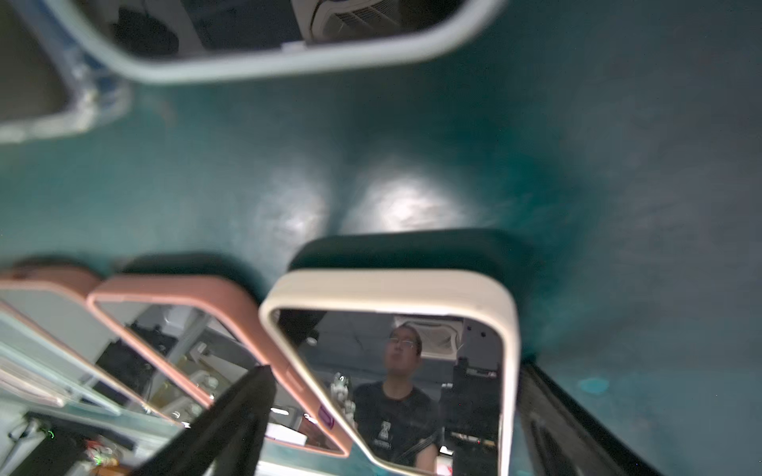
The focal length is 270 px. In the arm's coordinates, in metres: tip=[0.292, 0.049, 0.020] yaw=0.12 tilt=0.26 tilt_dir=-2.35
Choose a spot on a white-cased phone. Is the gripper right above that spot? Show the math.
White-cased phone: pixel (387, 289)
Spot straight below the gripper: (390, 380)
Offset right in the image ≈ -0.001 m
Offset up in the image ≈ 0.045 m
Image right, in the arm's axes = (cos(yaw), sin(yaw)) = (cos(0.12), sin(0.12)) = (0.993, 0.120)
Image up, in the arm's axes = (-sin(yaw), cos(yaw)) = (-0.120, 0.993)
Move = offset right * image right + offset up * image up = -0.001 * (0.993, 0.120) + 0.045 * (-0.120, 0.993) = (-0.006, 0.045) m
Target = tip + move = (0.292, 0.049) + (-0.006, 0.045) = (0.286, 0.094) m
Distance to move = sqrt((-0.006)^2 + 0.045^2) = 0.045 m
Lined up (within 0.02 m)? 0.045 >= 0.02, so no
